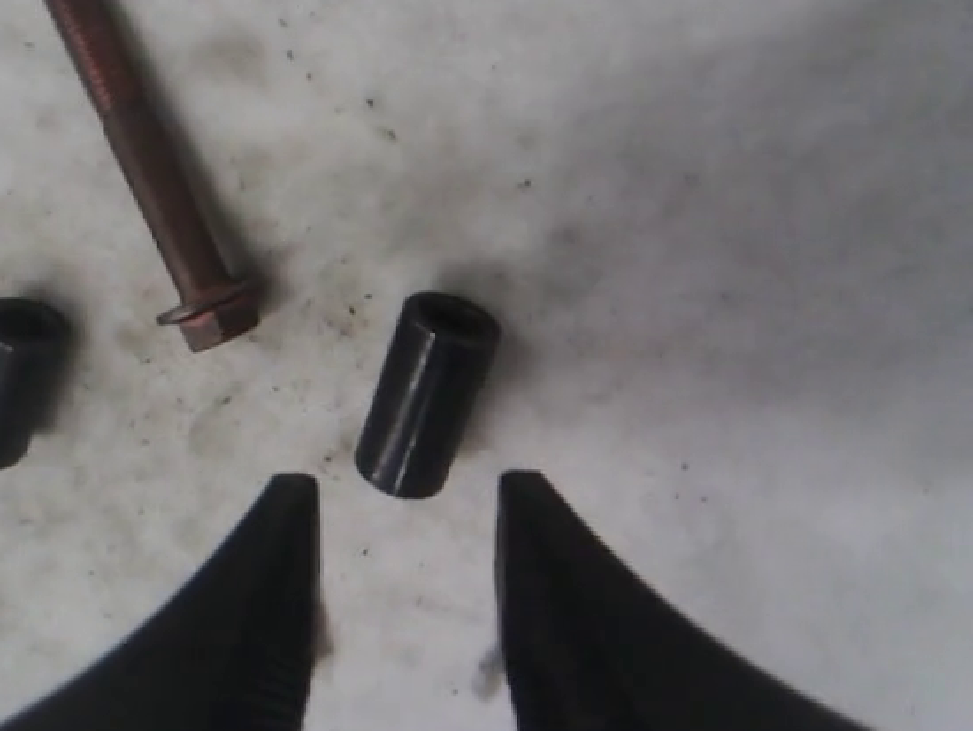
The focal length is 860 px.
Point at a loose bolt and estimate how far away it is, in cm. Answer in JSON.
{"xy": [144, 158], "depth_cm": 15.8}
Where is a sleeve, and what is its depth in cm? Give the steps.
Position in the image: (429, 390)
Endpoints: (394, 494), (459, 297)
Apparent size = √((459 - 394)² + (494 - 297)²) = 207 px
Actual size ≈ 3.7 cm
Distance from the camera = focal length × actual size / apparent size = 860 × 3.7 / 207 = 15.4 cm
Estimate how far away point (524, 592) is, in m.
0.098
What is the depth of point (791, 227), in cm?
13.8
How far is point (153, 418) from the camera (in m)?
0.186
